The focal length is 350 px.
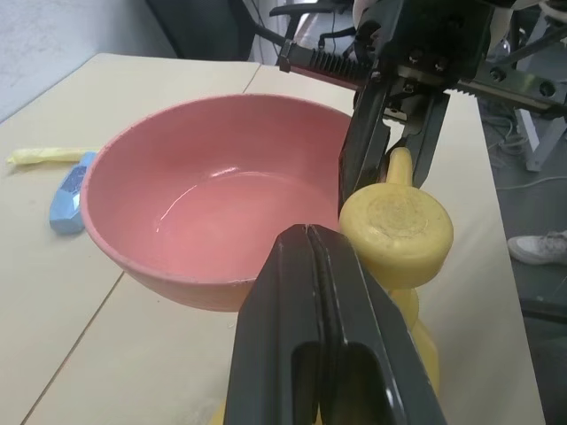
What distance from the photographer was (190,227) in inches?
7.40

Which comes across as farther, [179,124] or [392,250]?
[179,124]

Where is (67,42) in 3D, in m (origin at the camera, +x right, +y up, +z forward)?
(-0.421, 0.337, 0.675)

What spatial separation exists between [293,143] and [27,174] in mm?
446

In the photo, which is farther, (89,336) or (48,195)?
(48,195)

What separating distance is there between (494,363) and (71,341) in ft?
1.154

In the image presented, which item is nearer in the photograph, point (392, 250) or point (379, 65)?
point (392, 250)

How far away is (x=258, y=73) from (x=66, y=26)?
0.382m

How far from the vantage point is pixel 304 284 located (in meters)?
0.065

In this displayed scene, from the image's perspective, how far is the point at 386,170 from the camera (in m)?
0.137

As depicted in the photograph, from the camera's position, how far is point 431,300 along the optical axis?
31.1 cm

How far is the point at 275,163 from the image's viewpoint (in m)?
0.211

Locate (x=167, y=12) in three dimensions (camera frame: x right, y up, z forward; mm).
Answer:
(-280, 489, 839)

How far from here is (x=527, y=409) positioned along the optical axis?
24.4 centimetres

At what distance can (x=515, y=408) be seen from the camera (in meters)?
0.244

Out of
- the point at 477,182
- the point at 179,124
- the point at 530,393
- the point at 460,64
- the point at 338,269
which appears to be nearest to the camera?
the point at 338,269

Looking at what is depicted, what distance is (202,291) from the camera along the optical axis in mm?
110

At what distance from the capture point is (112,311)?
324 millimetres

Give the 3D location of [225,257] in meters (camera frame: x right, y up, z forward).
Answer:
(-0.029, -0.022, 0.176)

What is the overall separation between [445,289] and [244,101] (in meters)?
0.246

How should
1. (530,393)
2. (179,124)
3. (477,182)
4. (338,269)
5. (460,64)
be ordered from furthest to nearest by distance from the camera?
(477,182), (530,393), (179,124), (460,64), (338,269)

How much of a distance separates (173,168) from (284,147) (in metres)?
0.065
